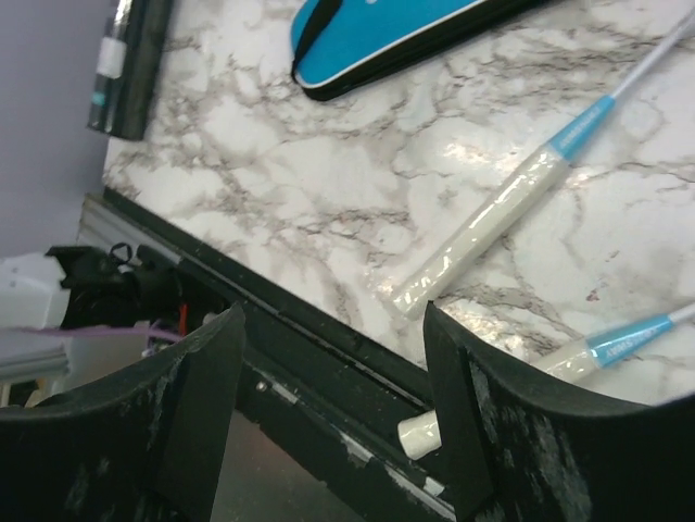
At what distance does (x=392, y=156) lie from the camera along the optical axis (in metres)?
0.38

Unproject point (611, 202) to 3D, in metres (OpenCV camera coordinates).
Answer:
(0.175, -0.040, 0.283)

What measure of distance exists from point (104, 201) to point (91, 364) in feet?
0.88

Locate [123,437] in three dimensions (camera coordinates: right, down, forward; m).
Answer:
(-0.038, 0.029, 0.070)

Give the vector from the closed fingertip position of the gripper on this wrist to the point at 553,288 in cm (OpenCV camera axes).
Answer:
(15.1, -0.1, 15.4)

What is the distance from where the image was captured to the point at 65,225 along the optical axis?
69.4 centimetres

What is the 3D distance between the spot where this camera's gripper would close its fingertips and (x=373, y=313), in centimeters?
24.4

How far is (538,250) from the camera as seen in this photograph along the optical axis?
1.015 feet

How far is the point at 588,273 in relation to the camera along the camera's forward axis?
291 mm

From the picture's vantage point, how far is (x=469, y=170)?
1.108 ft

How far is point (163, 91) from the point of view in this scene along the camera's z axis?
0.58 metres

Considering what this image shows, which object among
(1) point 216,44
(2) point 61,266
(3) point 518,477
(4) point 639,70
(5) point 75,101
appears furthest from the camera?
(5) point 75,101

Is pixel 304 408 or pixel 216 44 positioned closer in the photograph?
pixel 304 408

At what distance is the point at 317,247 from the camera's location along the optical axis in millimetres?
426

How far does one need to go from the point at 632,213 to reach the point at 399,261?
17.5cm

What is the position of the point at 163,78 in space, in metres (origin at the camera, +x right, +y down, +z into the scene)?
(-0.255, -0.252, 0.577)

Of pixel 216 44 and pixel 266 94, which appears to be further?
pixel 216 44

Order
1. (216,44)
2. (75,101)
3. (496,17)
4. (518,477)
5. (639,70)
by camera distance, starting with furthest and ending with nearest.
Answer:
(75,101)
(216,44)
(496,17)
(639,70)
(518,477)

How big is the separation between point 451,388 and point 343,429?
1.066 ft

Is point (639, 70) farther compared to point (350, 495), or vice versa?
point (350, 495)

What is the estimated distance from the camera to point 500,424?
0.07 m

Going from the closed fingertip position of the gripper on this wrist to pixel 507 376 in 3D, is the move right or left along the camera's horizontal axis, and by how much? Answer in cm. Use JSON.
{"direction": "right", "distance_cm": 3.8}

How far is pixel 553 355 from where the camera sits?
0.29 meters

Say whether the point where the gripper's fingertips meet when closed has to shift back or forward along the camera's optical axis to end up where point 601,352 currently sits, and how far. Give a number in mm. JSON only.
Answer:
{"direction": "forward", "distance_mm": 118}

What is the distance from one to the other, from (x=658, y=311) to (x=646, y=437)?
28.1cm

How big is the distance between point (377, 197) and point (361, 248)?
0.161 feet

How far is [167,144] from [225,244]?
0.597 ft
